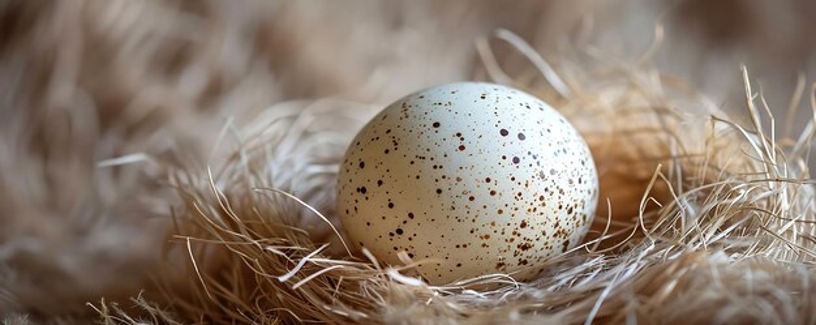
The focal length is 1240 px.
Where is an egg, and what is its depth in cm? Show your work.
Pixel: (468, 184)
Endpoints: (338, 184), (596, 182)
Apparent span = sqrt((596 - 338)^2 + (184 - 182)^2) = 258 px
Actual span: about 3.4 cm
Depth = focal length * actual span / apparent span = 1240 * 3.4 / 258 = 16.3 cm
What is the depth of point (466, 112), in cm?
16.5
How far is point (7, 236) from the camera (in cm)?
20.0
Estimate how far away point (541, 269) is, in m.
0.169
